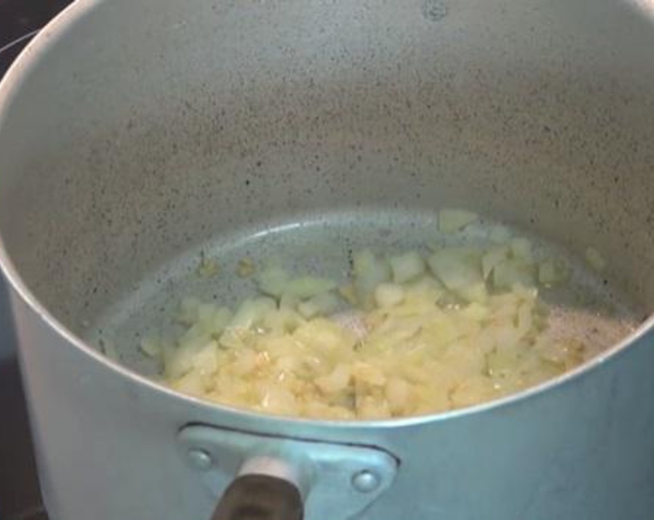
To pick up the diced onion piece at [456, 267], how wide is it across?
14 mm
Where along the depth axis is the diced onion piece at [456, 267], counting from the camera?
676 mm
